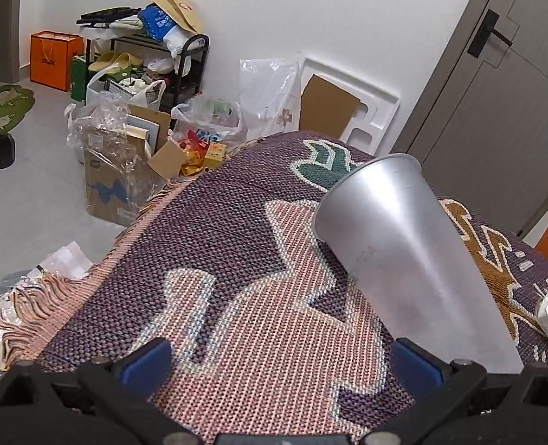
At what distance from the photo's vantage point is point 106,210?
109.7 cm

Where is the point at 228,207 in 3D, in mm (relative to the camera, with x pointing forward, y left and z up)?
(245, 33, 11)

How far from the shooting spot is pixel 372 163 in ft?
0.630

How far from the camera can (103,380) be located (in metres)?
0.077

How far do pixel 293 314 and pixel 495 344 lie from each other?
0.116m

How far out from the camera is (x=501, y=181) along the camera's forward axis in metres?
1.394

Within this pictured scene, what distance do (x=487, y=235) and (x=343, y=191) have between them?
24.4cm

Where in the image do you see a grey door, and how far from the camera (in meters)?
[531, 79], 1.088 meters

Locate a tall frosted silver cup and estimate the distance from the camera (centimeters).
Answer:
(406,265), 17.5 centimeters

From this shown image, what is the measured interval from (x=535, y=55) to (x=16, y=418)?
66.86 inches

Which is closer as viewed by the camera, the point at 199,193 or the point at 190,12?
the point at 199,193

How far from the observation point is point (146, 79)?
1.327 m

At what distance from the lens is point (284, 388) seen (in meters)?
0.156

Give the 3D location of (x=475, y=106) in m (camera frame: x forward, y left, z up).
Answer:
(1.268, -0.871, 0.531)

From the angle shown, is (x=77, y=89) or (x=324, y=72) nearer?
(x=324, y=72)

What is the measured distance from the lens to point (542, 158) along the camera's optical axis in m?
1.247

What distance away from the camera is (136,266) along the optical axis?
0.624 feet

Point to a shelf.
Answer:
[201, 44]

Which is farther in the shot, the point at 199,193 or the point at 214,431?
the point at 199,193

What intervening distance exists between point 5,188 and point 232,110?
1024mm

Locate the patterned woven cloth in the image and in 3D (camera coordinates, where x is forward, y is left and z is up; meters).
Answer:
(239, 302), at (0.187, 0.019, -0.044)
